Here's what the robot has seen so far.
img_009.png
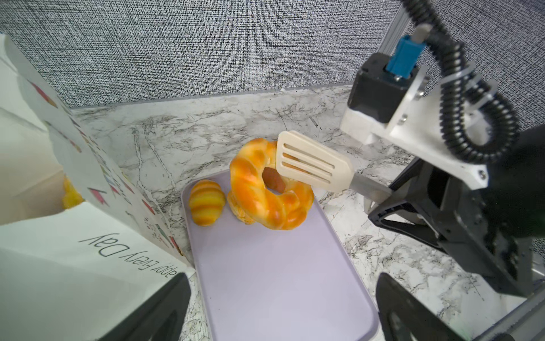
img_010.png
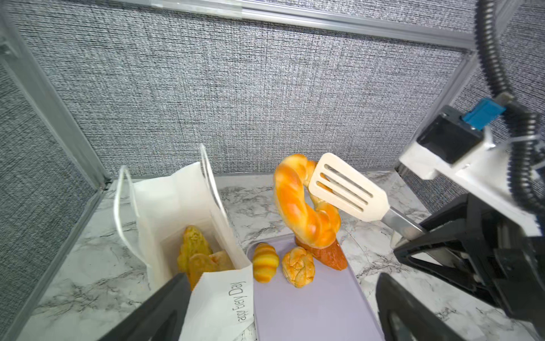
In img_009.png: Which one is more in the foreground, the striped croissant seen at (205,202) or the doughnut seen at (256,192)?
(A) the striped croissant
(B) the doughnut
B
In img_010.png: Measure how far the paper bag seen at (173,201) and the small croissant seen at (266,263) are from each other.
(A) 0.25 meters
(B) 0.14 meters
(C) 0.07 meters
A
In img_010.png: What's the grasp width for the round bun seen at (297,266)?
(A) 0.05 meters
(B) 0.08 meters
B
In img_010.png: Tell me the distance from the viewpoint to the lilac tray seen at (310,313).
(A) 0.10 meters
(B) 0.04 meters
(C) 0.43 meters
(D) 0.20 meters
C
